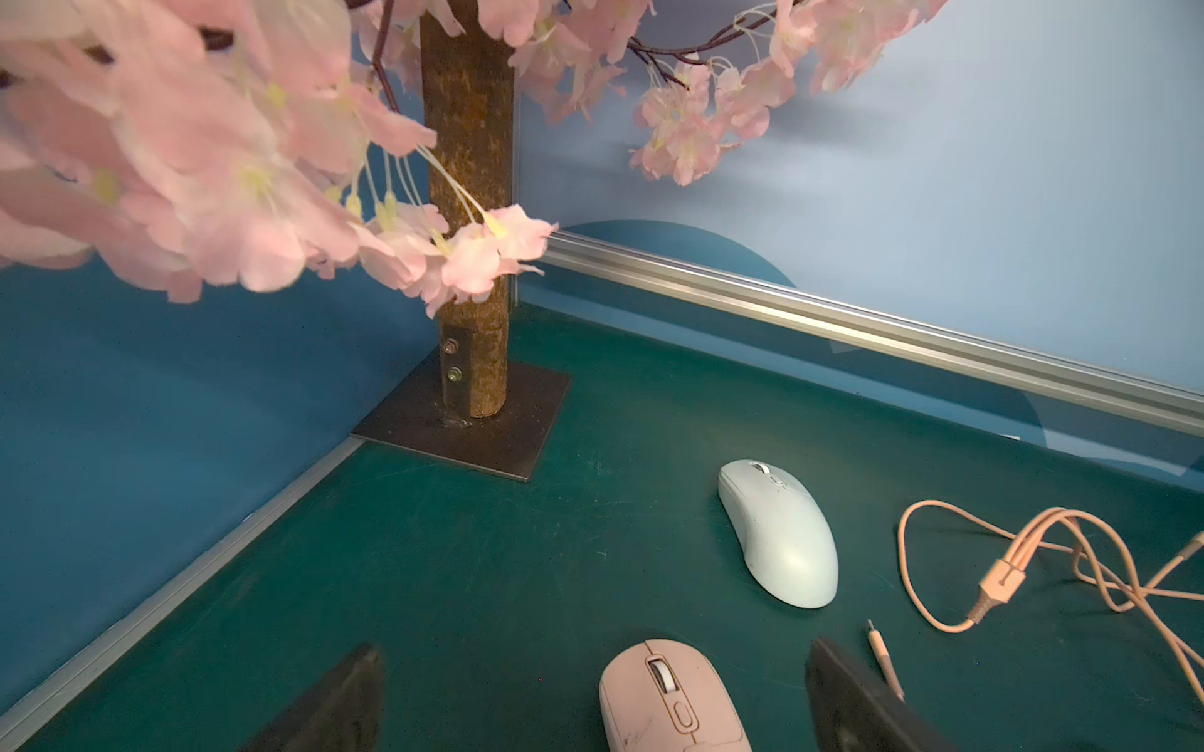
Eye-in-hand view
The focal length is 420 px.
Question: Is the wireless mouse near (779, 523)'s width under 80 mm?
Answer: yes

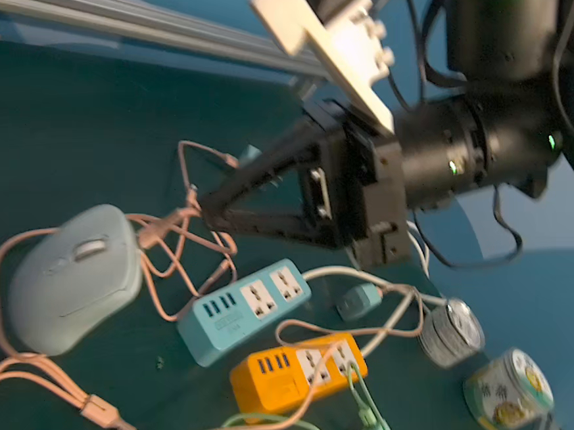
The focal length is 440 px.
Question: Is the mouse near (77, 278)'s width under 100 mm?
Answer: yes

